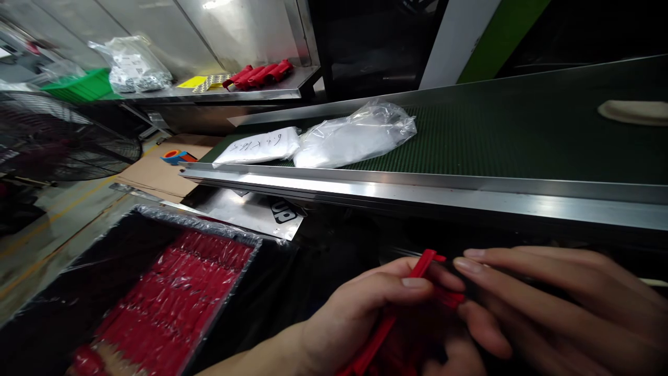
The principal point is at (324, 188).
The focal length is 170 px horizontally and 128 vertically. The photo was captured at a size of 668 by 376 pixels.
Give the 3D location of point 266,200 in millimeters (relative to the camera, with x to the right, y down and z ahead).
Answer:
(-230, 61, 663)

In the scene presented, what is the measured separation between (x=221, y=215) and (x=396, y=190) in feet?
2.20

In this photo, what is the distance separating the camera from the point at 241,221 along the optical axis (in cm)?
62.4

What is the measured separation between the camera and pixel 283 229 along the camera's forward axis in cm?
57.2

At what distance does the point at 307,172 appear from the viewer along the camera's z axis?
0.34m

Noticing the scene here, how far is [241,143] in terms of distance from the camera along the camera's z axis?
485 mm

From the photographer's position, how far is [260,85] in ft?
1.32

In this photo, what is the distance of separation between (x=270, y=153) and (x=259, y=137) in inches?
5.30

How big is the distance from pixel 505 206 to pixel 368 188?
17.3cm

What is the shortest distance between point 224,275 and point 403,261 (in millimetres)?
608

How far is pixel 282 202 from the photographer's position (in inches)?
24.67

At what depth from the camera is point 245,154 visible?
43.0 cm

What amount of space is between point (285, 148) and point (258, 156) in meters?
0.07

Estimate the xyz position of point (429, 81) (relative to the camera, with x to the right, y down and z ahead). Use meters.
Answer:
(0.265, -0.358, 0.415)

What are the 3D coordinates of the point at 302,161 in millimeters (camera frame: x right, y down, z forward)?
(-49, -83, 369)

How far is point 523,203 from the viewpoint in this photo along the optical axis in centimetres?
20.4

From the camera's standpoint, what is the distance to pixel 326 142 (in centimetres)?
38.5
